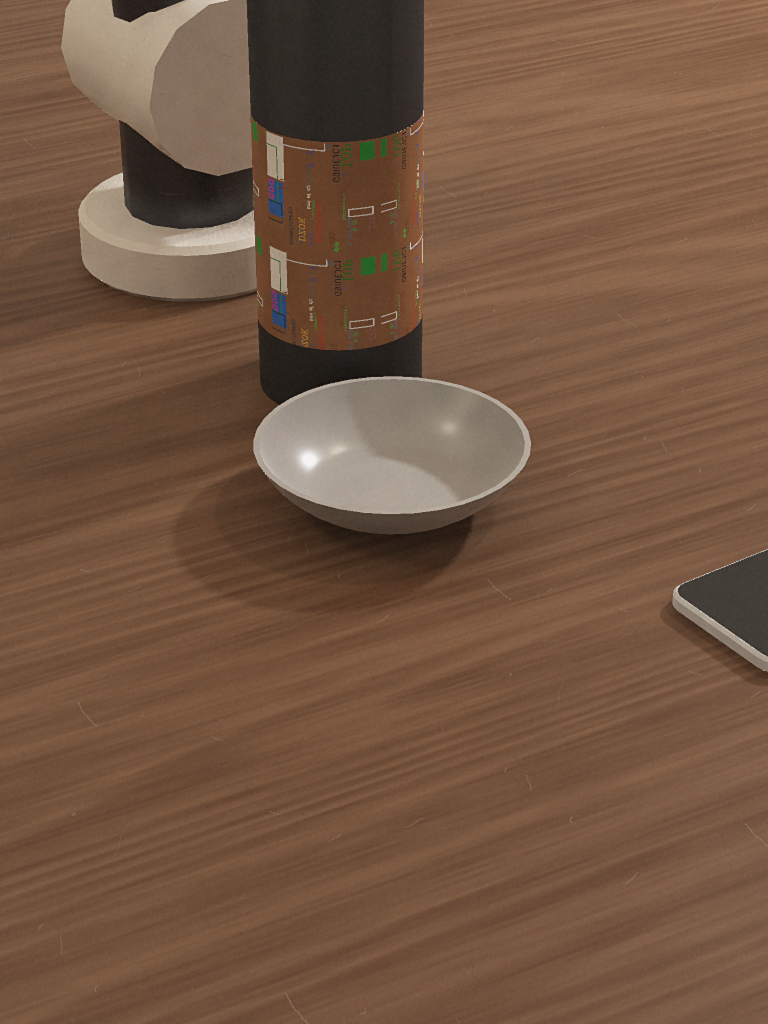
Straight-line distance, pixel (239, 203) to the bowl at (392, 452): twenty-four centimetres.
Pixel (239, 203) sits one hundred thirty-five centimetres from the camera.
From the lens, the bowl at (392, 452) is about one hundred eighteen centimetres away.
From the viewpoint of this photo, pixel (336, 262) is one hundred seventeen centimetres away.
